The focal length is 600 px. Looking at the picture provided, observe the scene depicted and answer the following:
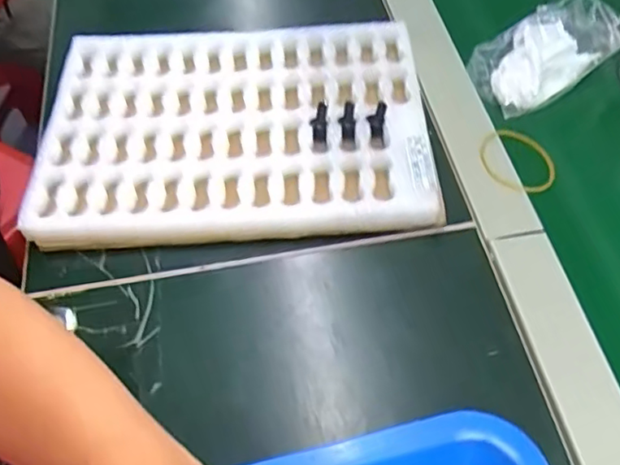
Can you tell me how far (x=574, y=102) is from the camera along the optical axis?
52.1 centimetres

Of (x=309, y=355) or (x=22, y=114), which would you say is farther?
(x=22, y=114)

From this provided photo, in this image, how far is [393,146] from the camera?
40.9cm

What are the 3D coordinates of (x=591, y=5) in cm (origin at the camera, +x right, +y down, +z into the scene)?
(22.5, -18.2, 47.9)

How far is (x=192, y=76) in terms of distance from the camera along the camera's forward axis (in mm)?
460

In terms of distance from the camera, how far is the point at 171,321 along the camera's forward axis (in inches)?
14.51

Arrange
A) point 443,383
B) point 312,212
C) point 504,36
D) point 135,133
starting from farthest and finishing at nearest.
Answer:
point 504,36, point 135,133, point 312,212, point 443,383

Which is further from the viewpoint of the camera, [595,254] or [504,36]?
[595,254]

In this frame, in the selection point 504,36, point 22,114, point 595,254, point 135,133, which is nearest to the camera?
point 135,133

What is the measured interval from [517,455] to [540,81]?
29.4cm

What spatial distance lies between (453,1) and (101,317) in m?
0.67

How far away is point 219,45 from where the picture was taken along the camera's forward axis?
1.571 ft

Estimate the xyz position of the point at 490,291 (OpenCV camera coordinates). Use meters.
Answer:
(0.112, 0.036, 0.370)

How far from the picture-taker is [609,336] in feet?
2.73

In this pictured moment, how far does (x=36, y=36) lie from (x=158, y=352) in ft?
2.26

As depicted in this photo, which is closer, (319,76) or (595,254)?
(319,76)

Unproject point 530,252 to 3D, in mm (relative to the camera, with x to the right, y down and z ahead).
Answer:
(144, 13, 392)

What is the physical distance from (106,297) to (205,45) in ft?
0.73

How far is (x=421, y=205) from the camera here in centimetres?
38.0

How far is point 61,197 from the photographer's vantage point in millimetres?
401

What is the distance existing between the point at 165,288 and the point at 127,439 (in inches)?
5.41

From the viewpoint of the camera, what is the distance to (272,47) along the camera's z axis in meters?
0.47

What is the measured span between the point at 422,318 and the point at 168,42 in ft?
0.97
